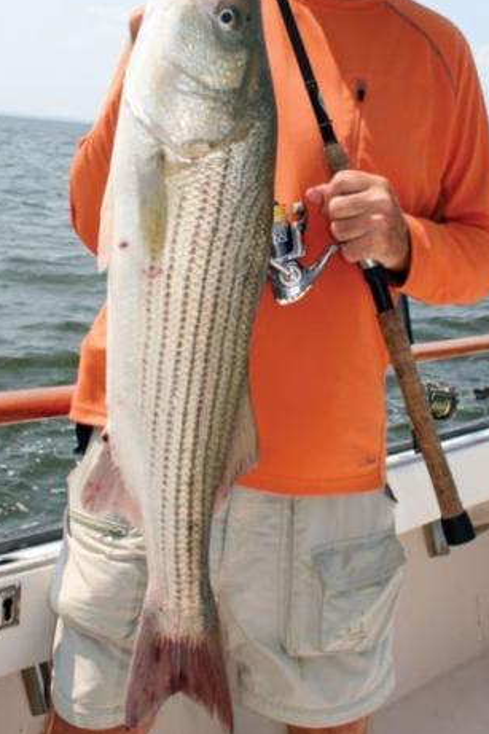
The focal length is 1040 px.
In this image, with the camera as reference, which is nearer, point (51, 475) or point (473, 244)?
point (473, 244)

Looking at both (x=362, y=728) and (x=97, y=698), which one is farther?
(x=362, y=728)

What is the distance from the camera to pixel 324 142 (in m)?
2.54

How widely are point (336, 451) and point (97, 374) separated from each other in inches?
25.1

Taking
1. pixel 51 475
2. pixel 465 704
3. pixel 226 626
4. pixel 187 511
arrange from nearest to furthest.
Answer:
pixel 187 511
pixel 226 626
pixel 465 704
pixel 51 475

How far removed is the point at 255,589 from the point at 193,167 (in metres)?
1.19

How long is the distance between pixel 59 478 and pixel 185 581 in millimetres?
6845

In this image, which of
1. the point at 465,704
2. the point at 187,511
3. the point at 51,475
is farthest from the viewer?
the point at 51,475

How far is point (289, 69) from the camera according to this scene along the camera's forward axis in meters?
2.63

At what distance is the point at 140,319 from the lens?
2169 mm

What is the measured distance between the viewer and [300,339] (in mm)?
2601

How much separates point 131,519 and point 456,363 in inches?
487

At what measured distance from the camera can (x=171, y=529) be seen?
7.67 feet

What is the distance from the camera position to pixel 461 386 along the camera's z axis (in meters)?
12.7

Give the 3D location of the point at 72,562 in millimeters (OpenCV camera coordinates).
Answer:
(-433, 494, 2657)

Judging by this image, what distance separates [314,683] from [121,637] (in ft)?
1.85

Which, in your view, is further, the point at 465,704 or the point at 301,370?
the point at 465,704

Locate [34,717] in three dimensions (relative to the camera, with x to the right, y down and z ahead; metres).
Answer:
(-0.64, 1.06, 3.22)

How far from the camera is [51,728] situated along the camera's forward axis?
2.72m

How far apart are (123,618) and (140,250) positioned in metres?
0.98

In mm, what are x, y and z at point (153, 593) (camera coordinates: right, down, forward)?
(-205, 513, 2386)

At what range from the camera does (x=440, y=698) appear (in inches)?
189

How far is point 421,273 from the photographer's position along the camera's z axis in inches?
102
